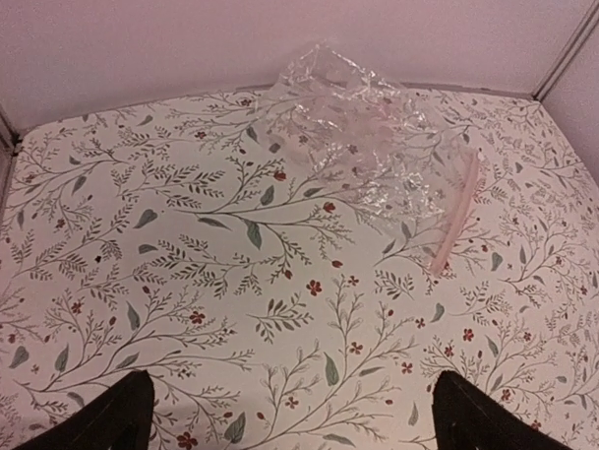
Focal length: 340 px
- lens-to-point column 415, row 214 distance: 42.8 centimeters
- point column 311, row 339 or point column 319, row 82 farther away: Point column 319, row 82
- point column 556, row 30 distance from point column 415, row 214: 61.3 centimeters
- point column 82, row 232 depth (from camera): 34.4 centimeters
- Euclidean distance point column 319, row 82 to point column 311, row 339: 41.0 centimeters
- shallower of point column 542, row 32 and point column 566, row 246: Point column 566, row 246
